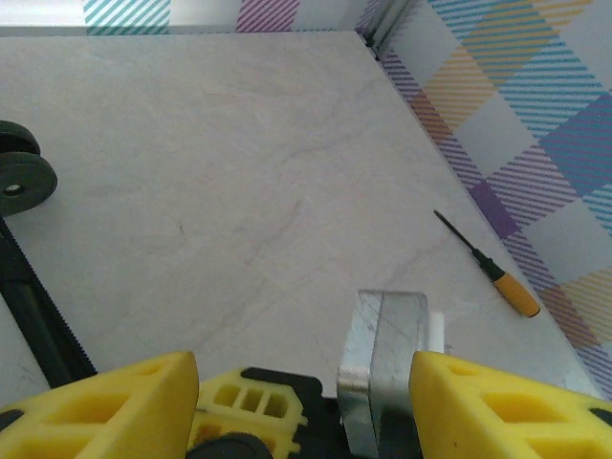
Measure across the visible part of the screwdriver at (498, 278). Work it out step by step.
True size ≈ 15.0 cm
Opposite edges: (439, 219), (535, 315)
Size in the image = √((535 - 439)² + (315 - 219)²) = 136 px
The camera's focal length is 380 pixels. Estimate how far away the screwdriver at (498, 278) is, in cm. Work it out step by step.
Distance = focal length · true size / size in the image = 380 · 15.0 / 136 = 41.9 cm
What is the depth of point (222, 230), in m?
0.343
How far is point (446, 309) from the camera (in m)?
0.398
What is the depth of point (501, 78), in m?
0.493
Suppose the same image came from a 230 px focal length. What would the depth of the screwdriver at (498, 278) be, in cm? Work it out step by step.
Distance = focal length · true size / size in the image = 230 · 15.0 / 136 = 25.4 cm
